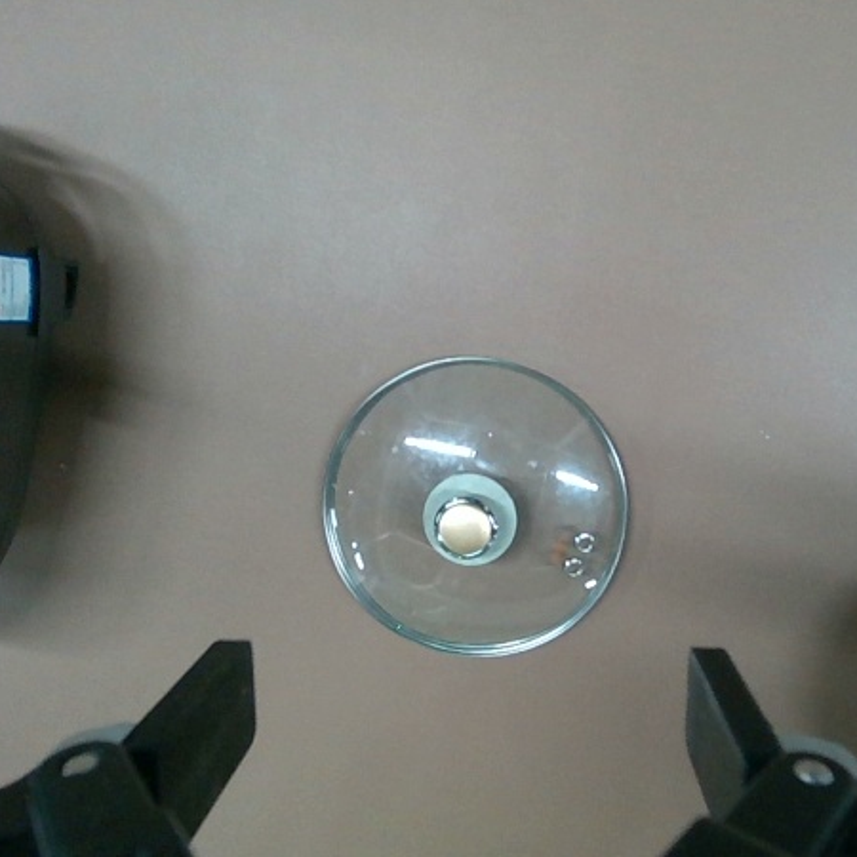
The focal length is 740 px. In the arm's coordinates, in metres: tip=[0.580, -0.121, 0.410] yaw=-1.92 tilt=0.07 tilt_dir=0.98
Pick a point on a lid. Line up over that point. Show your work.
Lid: at (477, 494)
Going straight down, the gripper lands at: (539, 449)
Gap right in the image ≈ -0.045 m
Gap up in the image ≈ -0.027 m
Image right, in the arm's axes = (cos(yaw), sin(yaw)) = (cos(-1.92), sin(-1.92)) = (-0.342, -0.940)
Image up, in the arm's axes = (-sin(yaw), cos(yaw)) = (0.940, -0.342)
Move = gap right · image right + gap up · image up = -0.045 · (-0.342, -0.940) + (-0.027) · (0.940, -0.342) = (-0.010, 0.052) m
Goal = tip + move = (0.580, -0.121) + (-0.010, 0.052) = (0.570, -0.069) m
Length of the move = √((-0.010)² + 0.052²) = 0.053 m
Lined up to begin with (within 0.02 m)? 0.053 ≥ 0.02, so no
